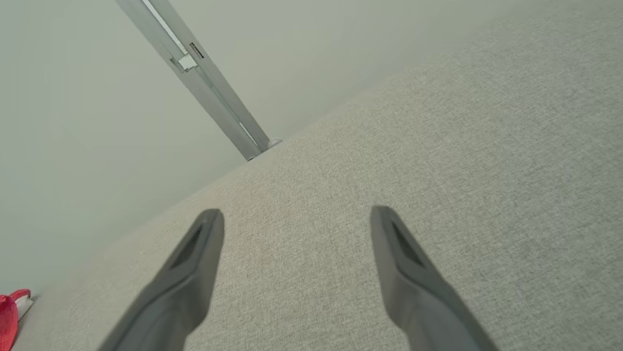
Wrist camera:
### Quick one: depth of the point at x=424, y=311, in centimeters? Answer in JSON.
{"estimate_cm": 7.6}

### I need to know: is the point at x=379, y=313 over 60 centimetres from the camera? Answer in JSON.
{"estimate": false}

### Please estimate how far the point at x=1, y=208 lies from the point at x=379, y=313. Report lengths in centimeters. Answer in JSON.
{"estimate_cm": 101.2}

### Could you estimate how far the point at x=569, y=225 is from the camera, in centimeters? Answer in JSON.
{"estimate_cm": 20.6}

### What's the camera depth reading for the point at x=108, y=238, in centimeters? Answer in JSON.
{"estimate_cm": 91.6}

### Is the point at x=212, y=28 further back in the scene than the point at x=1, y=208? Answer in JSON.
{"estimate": false}

